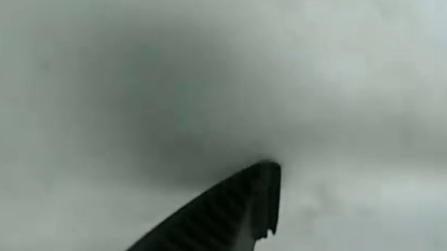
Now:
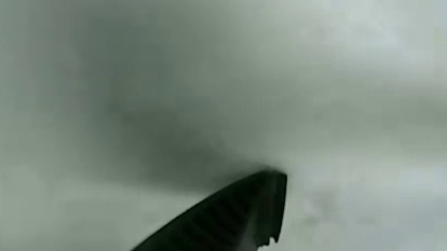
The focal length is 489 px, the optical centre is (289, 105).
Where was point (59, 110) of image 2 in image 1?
[51, 109]
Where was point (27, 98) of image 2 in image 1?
[21, 98]
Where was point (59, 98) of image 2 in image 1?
[50, 97]
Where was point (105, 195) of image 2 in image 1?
[100, 196]
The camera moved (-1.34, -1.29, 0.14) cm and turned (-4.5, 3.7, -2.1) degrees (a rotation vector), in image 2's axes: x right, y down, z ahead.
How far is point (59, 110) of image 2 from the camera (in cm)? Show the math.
Same point in image 1: (51, 109)
Lens distortion: small
Without the rotation = (51, 109) rotated by (4.5, -3.7, 2.1) degrees = (10, 60)
Shift in y = 60 − 110 = -50 px
Pixels from centre = 60 − 105 = -45 px
Depth = (focal length × move down − pixels from centre × move ahead) ÷ shift = (489 × (-1.29) − (-45) × 0.14) ÷ (-50) = (-630.81 − (-6.3)) ÷ (-50) = -624.51 ÷ (-50) = 12.5 cm
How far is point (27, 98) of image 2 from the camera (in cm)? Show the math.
Same point in image 1: (21, 98)
Lens distortion: small
Without the rotation = (21, 98) rotated by (4.5, -3.7, 2.1) degrees = (-22, 48)
Shift in y = 48 − 98 = -50 px
Pixels from centre = 48 − 105 = -57 px
Depth = (focal length × move down − pixels from centre × move ahead) ÷ shift = (489 × (-1.29) − (-57) × 0.14) ÷ (-50) = (-630.81 − (-7.98)) ÷ (-50) = -622.83 ÷ (-50) = 12.5 cm
